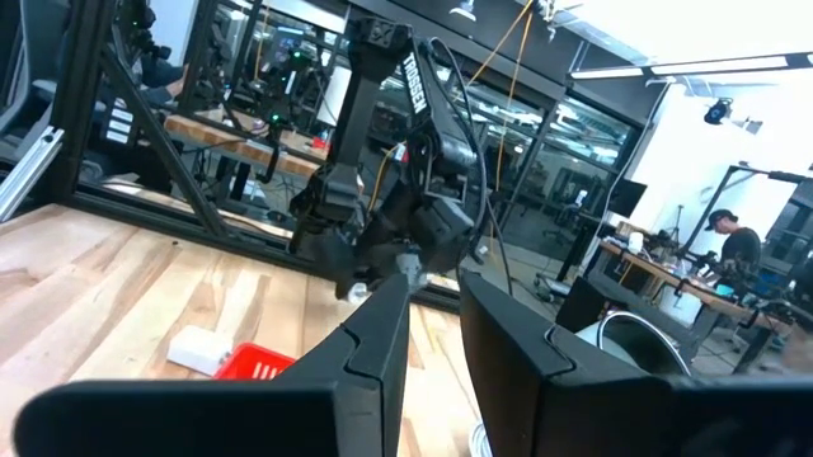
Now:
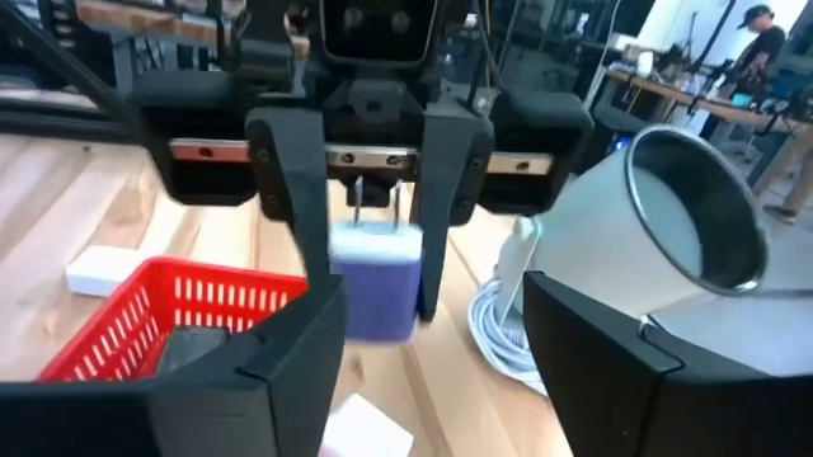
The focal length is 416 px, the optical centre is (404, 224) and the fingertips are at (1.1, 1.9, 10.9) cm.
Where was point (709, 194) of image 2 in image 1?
[661, 368]
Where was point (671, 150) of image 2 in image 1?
[634, 330]
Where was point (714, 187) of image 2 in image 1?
[663, 361]
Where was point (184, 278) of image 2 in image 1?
[263, 362]
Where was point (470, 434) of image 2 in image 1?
out of view
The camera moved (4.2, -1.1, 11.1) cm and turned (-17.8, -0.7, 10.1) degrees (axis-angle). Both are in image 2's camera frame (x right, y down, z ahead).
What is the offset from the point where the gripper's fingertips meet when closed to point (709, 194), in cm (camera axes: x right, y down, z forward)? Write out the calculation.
Same point in image 1: (661, 368)
Lens distortion: small
Without the rotation = (661, 368) rotated by (17.8, 0.7, -10.1) degrees = (667, 189)
Parallax in x = 667 − 709 = -42 px
Pixels from centre = 667 − 404 = 263 px
Depth = (focal length × move right − pixels from centre × move ahead) / parallax = (416 × 4.2 − 263 × 11.1) / (-42) = (1747.2 − 2919.3) / (-42) = -1172.1 / (-42) = 27.9 cm
Right of the camera ≈ 20.7 cm
Down from the camera ≈ -2.0 cm
From the fingertips = (right, down, depth) − fingertips = (20.7, -2.0, 27.9) − (1.1, 1.9, 10.9) = (19.6, -3.9, 17.0) cm
Between the fingers? no
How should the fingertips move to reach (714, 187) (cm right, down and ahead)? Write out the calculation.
Same point in image 1: (663, 361)
Lens distortion: small
Without the rotation = (663, 361) rotated by (17.8, 0.7, -10.1) degrees = (669, 182)
Parallax in x = 669 − 714 = -45 px
Pixels from centre = 669 − 404 = 265 px
Depth = (focal length × move right − pixels from centre × move ahead) / parallax = (416 × 4.2 − 265 × 11.1) / (-45) = (1747.2 − 2941.5) / (-45) = -1194.3 / (-45) = 26.5 cm
Right of the camera ≈ 20.0 cm
Down from the camera ≈ -2.4 cm
From the fingertips = (right, down, depth) − fingertips = (20.0, -2.4, 26.5) − (1.1, 1.9, 10.9) = (18.9, -4.3, 15.6) cm
Between the fingers? no
